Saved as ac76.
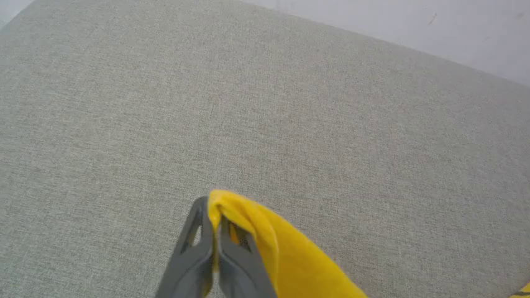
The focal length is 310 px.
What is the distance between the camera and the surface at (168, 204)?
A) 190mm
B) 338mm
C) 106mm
A
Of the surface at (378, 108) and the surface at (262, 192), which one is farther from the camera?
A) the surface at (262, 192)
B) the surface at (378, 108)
B
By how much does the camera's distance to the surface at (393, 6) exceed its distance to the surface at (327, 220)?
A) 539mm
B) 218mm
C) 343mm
C
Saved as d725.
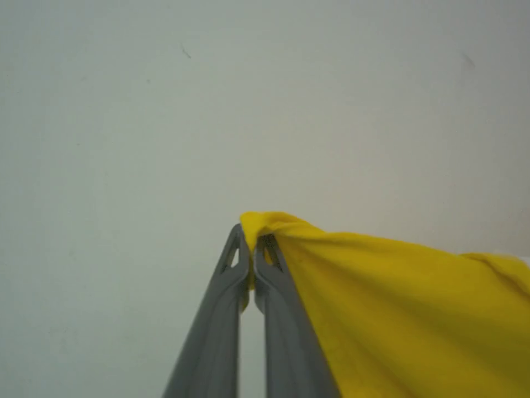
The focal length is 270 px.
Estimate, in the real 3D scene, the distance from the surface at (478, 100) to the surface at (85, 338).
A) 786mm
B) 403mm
B
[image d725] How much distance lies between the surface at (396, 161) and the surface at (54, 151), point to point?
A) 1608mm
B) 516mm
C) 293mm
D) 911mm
C
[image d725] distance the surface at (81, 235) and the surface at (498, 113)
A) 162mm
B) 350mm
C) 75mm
B
